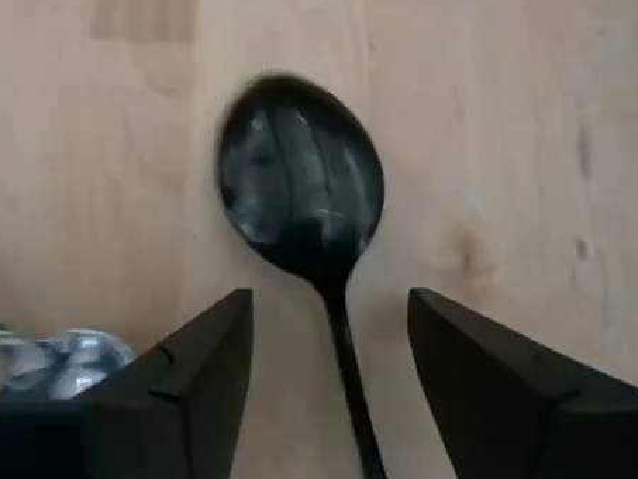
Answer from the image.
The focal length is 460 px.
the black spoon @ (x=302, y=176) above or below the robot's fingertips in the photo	above
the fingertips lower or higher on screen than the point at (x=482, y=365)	higher
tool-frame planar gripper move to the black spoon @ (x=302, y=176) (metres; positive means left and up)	[0.007, 0.029]
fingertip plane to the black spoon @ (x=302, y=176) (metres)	0.009
